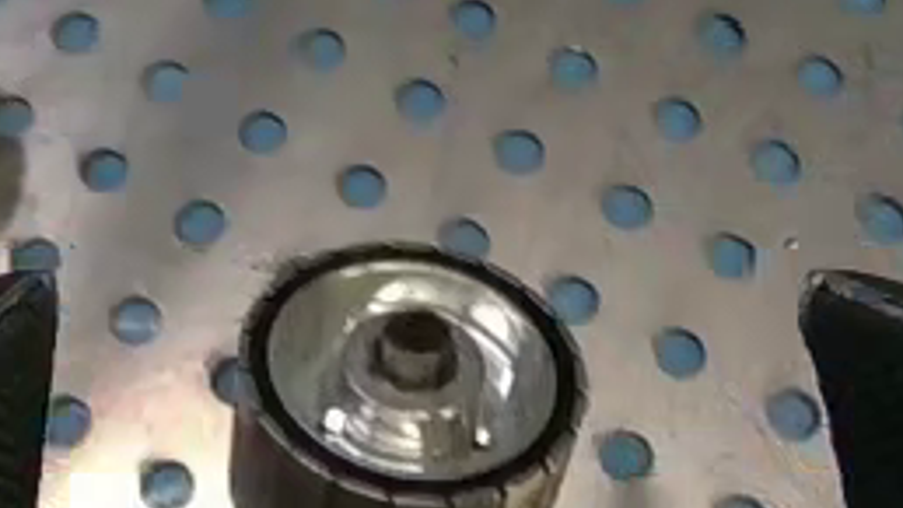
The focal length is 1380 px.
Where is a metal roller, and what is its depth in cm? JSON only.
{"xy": [414, 383], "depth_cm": 14.1}
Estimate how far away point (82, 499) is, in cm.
16.5
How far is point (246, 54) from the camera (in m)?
0.189
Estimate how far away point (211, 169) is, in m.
0.182
